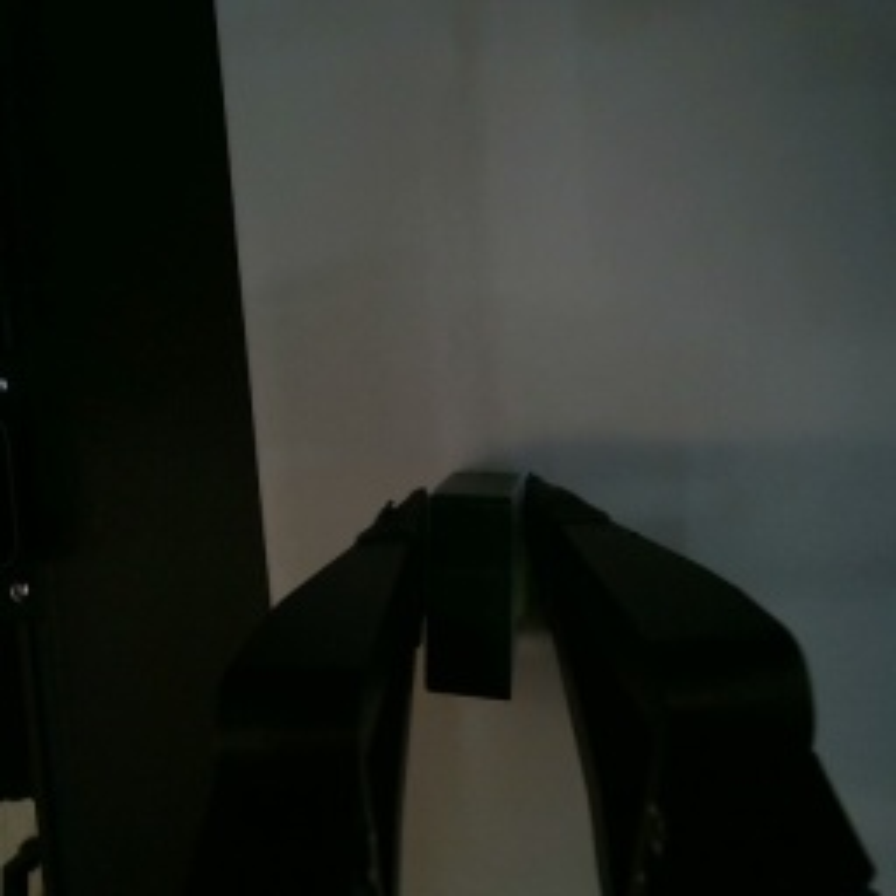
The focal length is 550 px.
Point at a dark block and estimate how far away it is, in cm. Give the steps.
Location: (477, 582)
Edges: (430, 581), (513, 586)
Span in the image = √((513 - 430)² + (586 - 581)²) = 83 px
True span ≈ 1.9 cm
Depth = focal length · true span / span in the image = 550 · 1.9 / 83 = 12.6 cm
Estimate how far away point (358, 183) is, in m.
0.17
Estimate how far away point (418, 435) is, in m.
0.17
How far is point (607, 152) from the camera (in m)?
0.15
